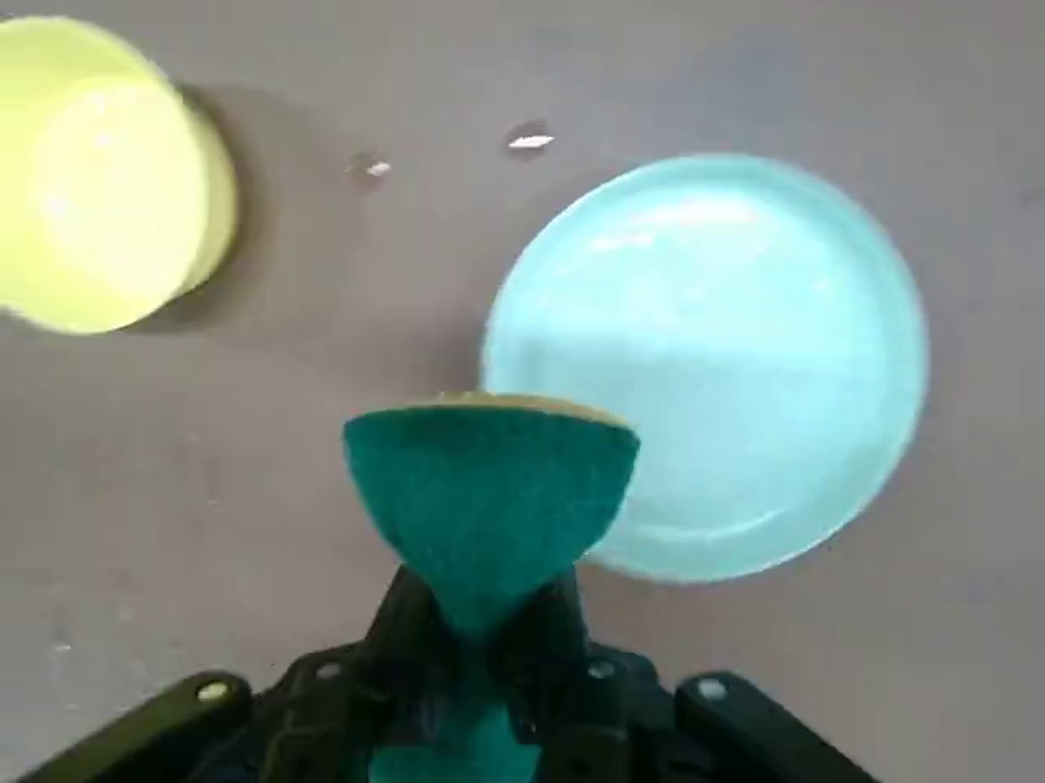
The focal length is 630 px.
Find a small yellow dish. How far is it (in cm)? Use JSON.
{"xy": [97, 170], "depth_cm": 28.6}
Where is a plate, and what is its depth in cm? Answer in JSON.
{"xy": [735, 359], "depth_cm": 28.2}
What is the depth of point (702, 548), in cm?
29.5
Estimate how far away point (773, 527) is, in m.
0.289
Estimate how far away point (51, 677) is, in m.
0.358
